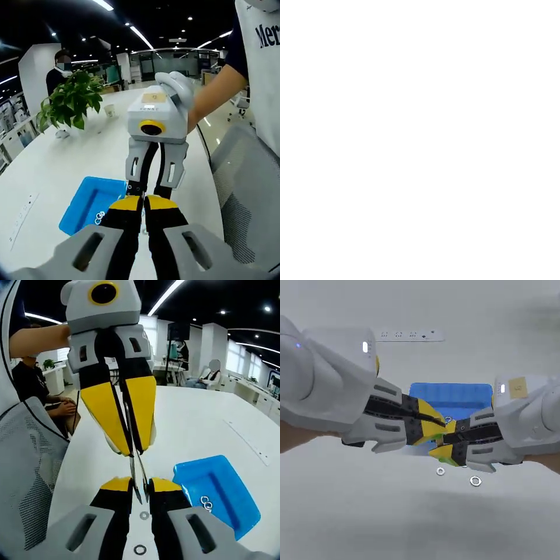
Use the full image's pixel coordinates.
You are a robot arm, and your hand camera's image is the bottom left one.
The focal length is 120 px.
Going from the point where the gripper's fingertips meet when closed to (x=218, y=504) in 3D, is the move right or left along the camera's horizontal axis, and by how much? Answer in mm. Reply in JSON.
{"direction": "right", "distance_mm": 143}

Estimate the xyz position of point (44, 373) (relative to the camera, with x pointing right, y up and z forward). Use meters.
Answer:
(-2.307, 1.137, 2.173)

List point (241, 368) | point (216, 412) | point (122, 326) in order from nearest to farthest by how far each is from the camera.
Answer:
1. point (122, 326)
2. point (216, 412)
3. point (241, 368)

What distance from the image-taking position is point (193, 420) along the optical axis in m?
0.430

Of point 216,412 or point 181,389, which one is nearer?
point 216,412

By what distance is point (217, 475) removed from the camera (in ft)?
0.686

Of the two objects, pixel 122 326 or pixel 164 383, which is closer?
pixel 122 326

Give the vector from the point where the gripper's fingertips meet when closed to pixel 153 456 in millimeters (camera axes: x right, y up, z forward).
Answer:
(26, -20, 153)

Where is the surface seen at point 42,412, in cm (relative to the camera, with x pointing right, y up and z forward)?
(-24.1, 2.0, 23.4)

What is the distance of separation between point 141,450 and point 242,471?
0.325m

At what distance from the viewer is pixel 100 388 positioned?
0.075 meters

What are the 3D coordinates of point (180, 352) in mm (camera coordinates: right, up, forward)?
(907, 1544, 2388)

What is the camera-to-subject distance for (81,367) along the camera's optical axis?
81mm

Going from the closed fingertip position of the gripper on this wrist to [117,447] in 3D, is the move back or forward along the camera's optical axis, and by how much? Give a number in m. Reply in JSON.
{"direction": "back", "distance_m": 0.057}

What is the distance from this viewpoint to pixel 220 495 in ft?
0.572

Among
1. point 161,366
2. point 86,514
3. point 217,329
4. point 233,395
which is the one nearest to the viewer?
point 86,514

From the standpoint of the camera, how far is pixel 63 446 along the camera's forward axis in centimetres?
28.7

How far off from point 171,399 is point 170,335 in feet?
5.550

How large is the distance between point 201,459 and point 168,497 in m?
0.160

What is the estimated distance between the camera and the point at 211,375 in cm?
212.5

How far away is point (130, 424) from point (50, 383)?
364.5cm

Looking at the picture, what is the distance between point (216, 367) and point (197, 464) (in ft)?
8.513

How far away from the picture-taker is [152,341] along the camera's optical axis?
3.769 metres

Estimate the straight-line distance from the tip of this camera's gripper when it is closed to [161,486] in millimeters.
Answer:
40

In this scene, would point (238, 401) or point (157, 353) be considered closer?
point (238, 401)

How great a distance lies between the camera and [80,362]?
8.3cm
